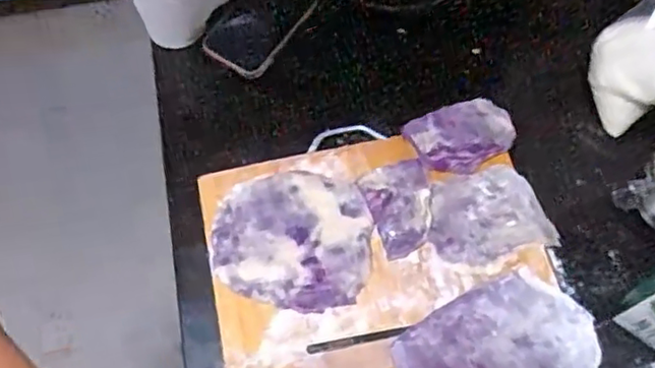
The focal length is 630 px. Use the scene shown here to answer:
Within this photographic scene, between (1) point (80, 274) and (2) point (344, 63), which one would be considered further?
(1) point (80, 274)

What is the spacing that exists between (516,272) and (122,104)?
21.15 inches

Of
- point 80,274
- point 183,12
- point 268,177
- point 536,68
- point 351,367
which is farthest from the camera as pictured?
point 80,274

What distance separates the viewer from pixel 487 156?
61.0cm

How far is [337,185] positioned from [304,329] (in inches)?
5.37

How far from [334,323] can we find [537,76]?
398mm

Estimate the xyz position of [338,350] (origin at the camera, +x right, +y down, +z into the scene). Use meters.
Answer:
(0.009, 0.141, 0.536)

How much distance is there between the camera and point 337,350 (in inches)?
21.12

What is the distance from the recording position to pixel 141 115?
835mm

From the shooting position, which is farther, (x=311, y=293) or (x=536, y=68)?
(x=536, y=68)

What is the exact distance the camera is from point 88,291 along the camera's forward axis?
2.971ft

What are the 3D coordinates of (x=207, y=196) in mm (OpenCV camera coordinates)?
(-111, 12, 588)

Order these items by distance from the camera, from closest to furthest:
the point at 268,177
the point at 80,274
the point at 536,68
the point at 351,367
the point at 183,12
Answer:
the point at 351,367 < the point at 268,177 < the point at 183,12 < the point at 536,68 < the point at 80,274

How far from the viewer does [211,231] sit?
0.577m

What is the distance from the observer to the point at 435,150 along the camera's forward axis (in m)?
0.608

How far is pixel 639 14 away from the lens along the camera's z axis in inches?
24.12

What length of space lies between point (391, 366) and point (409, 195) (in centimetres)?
14.9

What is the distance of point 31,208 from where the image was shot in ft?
2.835

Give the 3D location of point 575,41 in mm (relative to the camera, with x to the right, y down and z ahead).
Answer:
(288, -166, 737)

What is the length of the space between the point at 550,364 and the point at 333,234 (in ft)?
0.698

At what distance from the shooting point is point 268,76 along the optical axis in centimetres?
68.7

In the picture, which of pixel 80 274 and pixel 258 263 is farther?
pixel 80 274

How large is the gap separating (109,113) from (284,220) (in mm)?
370
